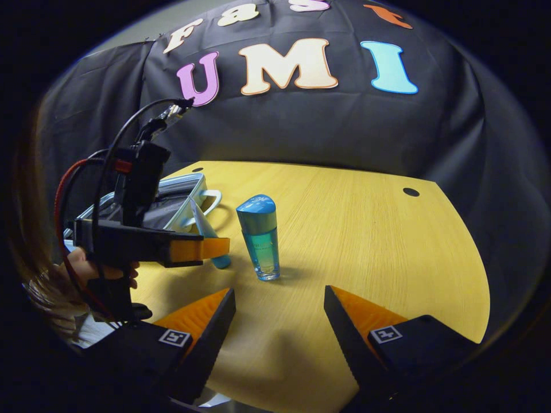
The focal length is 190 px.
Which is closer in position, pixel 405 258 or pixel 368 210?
pixel 405 258

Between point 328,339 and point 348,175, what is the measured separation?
58.2 cm

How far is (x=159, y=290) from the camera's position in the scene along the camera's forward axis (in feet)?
0.846

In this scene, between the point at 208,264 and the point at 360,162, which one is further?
the point at 360,162

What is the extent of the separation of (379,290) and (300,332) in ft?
0.461

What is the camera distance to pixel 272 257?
0.238 metres

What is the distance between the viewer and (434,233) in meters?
0.299

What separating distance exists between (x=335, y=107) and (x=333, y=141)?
0.492 feet

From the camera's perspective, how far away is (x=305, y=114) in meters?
0.599

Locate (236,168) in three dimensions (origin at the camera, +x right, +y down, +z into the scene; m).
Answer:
(-0.168, -0.186, 0.759)

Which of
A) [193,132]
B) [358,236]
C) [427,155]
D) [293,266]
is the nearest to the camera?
[293,266]

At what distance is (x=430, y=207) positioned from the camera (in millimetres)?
383

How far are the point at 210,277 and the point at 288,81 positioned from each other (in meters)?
0.738

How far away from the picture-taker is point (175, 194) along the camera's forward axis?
1.756 ft

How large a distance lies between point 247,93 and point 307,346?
86.2cm

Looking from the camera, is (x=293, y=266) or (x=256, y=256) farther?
(x=293, y=266)

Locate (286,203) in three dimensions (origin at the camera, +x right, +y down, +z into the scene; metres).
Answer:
(0.028, -0.008, 0.480)

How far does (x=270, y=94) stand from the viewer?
589 millimetres

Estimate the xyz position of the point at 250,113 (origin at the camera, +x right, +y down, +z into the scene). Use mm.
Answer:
(-104, -435, 662)

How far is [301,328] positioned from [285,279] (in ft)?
0.324

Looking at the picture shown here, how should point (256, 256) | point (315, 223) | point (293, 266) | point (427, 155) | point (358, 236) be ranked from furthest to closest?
point (427, 155) > point (315, 223) > point (358, 236) > point (293, 266) > point (256, 256)

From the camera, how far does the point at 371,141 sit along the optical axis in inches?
22.37

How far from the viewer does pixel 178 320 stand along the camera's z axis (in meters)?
0.085
